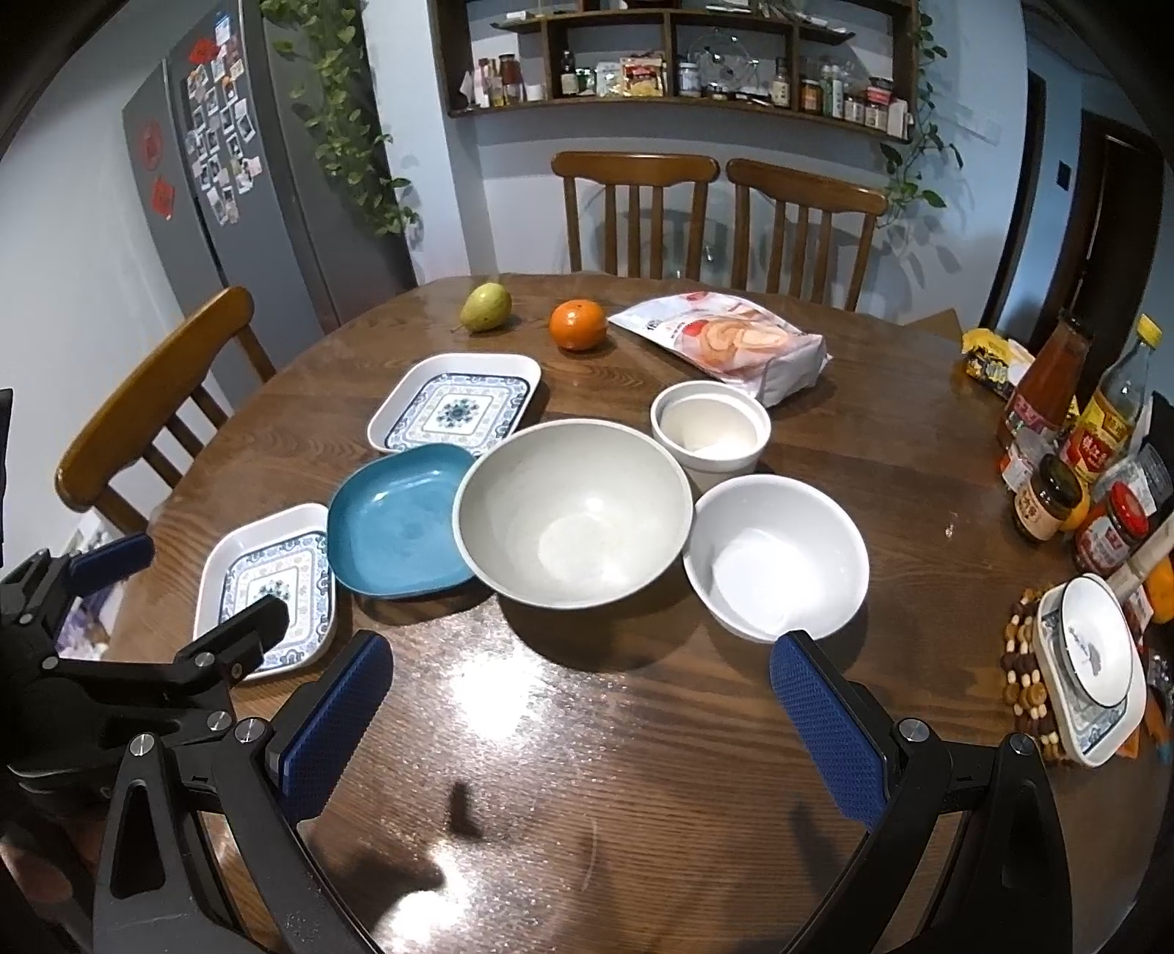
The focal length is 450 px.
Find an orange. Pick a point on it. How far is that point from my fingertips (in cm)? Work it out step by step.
Where the fingertips would meet: pixel (586, 627), depth ≈ 12.9 cm
Orange: pixel (577, 323), depth ≈ 43.9 cm
Ahead = object depth − fingertip depth = 43.9 − 12.9 = 31.0 cm
Right of the fingertips ≈ -0.7 cm
Down from the fingertips ≈ -22.1 cm
Straight-line distance = √(ahead² + right² + down²) = √(31.0² + (-0.7)² + (-22.1)²) = 38.1 cm
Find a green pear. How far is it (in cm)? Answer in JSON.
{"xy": [486, 310], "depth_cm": 48.9}
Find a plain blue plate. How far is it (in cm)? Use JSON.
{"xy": [389, 518], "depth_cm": 33.0}
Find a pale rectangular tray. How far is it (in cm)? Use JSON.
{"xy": [470, 398], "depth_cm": 42.6}
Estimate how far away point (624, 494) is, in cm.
30.7
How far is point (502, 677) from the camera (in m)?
0.254
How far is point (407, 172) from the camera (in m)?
1.064
